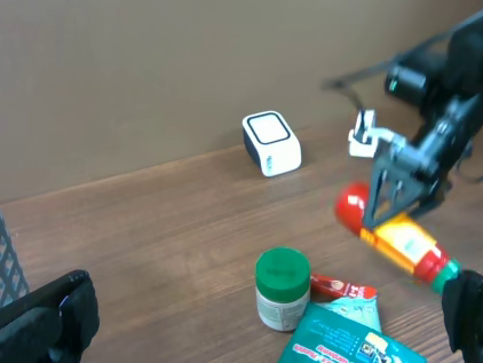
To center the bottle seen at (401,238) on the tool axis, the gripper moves 5.5 in to the right and 7.6 in down.
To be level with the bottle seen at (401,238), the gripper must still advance 10.4 in.
